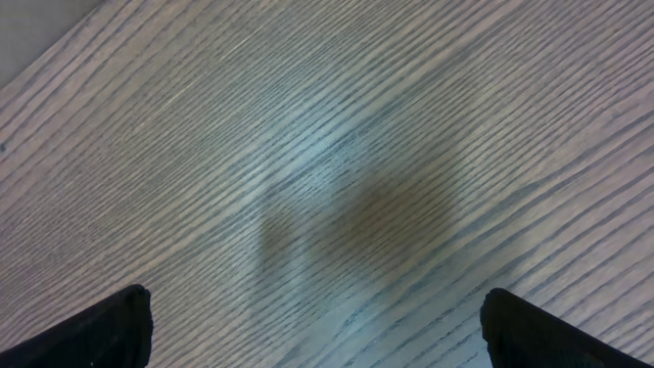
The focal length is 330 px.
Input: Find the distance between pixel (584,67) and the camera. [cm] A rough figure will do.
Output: 18 centimetres.
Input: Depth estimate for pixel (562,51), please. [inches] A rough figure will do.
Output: 7 inches.
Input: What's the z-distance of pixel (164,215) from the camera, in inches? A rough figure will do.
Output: 8 inches.
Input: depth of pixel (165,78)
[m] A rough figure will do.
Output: 0.21 metres.
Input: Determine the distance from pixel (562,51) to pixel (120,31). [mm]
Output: 269 millimetres.
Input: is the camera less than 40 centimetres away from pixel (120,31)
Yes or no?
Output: Yes.
